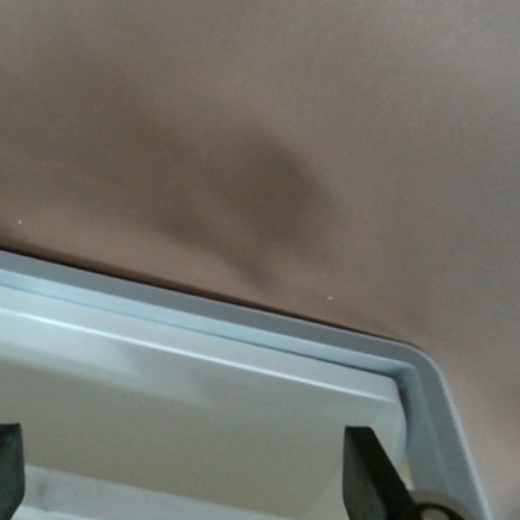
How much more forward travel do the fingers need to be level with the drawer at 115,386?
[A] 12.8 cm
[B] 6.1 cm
B
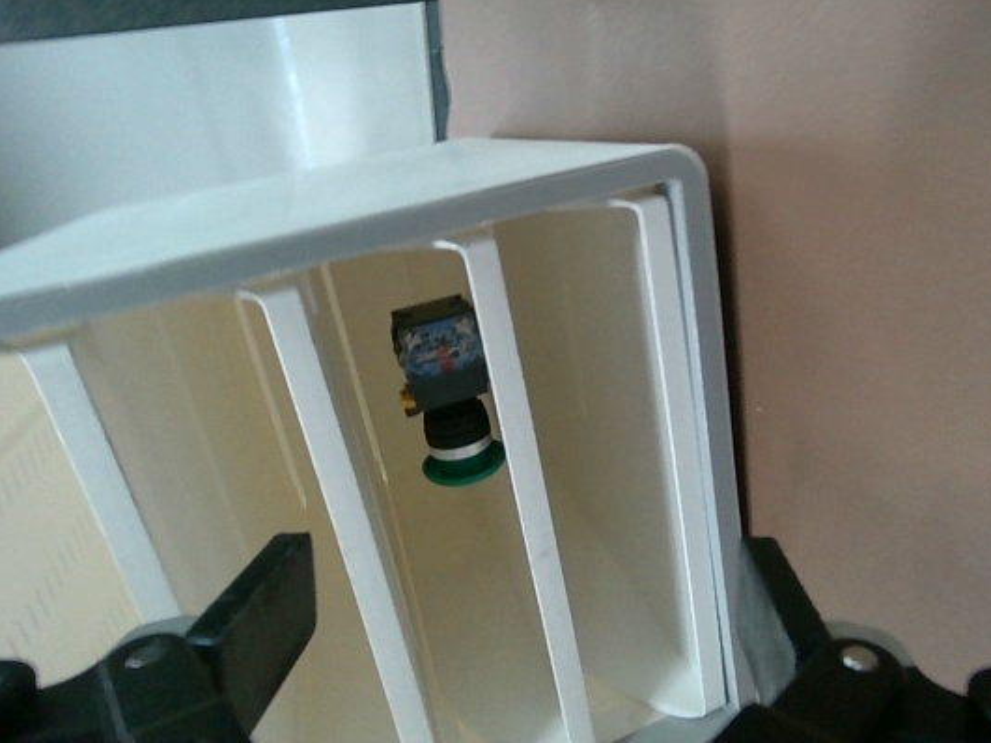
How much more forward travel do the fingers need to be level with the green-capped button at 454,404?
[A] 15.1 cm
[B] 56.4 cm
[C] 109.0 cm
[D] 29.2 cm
A
